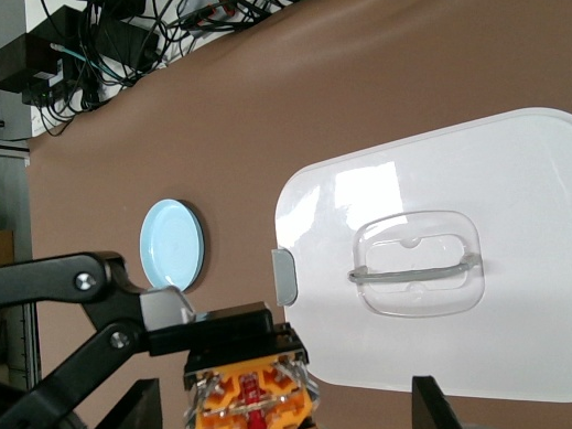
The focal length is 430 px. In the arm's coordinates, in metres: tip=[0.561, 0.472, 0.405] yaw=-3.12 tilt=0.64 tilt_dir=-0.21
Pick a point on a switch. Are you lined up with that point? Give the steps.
Switch: pixel (250, 400)
Where the gripper would land if lowered vertically: (472, 301)
Gap right in the image ~ 0.021 m (as if seen from straight overhead; perspective puts the point's pixel left of the landing spot)
Gap up in the image ~ 0.012 m (as if seen from straight overhead; perspective puts the point's pixel below the landing spot)
Image right, in the arm's axes = (cos(yaw), sin(yaw)) = (cos(-3.12), sin(-3.12)) = (-1.000, -0.022)
Image up, in the arm's axes = (-sin(yaw), cos(yaw)) = (0.022, -1.000)
Move = gap right * image right + gap up * image up = 0.021 * (-1.000, -0.022) + 0.012 * (0.022, -1.000) = (-0.021, -0.012) m
Target = tip + move = (0.561, 0.472) + (-0.021, -0.012) = (0.540, 0.460) m
Length of the move = sqrt((-0.021)**2 + (-0.012)**2) = 0.024 m
Lined up (within 0.02 m)? 0.024 >= 0.02, so no
